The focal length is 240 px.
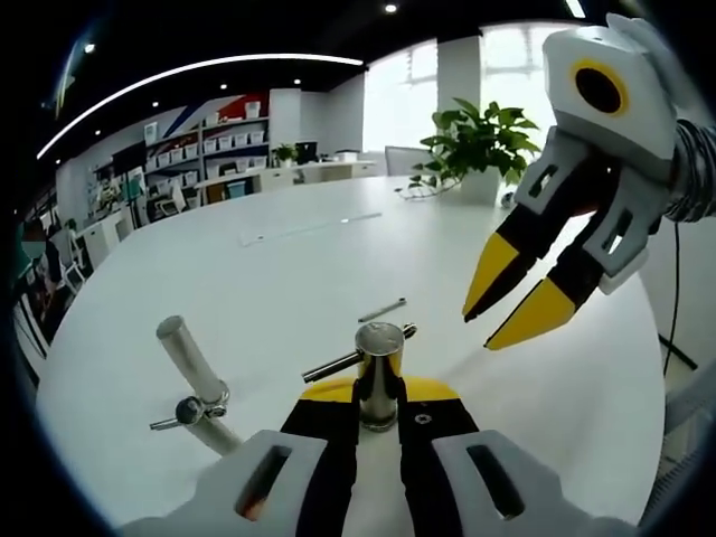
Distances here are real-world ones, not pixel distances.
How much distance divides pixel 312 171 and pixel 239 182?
1.405m

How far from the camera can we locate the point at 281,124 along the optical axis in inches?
162.76

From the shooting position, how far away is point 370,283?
25.6 centimetres

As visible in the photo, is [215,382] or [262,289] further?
[262,289]

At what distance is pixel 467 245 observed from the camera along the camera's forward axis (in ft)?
1.180

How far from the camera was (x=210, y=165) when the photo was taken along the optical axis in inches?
138.89

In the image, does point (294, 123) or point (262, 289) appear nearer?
point (262, 289)

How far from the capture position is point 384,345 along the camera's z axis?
0.301 ft

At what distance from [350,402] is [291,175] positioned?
9.464ft

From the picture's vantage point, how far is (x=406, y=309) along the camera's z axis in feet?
0.711

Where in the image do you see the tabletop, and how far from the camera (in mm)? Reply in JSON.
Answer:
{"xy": [280, 280], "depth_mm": 259}

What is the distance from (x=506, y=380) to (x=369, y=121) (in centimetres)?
452.0

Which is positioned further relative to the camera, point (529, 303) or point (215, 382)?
point (215, 382)

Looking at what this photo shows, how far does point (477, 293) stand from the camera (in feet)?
0.383

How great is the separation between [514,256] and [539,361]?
114 mm

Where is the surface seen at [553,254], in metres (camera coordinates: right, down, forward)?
(0.338, -0.038, 0.351)

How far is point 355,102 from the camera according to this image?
3782 mm

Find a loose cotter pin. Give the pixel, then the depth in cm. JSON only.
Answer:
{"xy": [382, 310], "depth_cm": 21.2}

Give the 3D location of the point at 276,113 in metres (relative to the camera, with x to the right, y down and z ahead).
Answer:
(-2.086, -3.498, 3.974)

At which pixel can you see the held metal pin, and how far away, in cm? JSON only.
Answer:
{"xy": [380, 356], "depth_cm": 8.7}
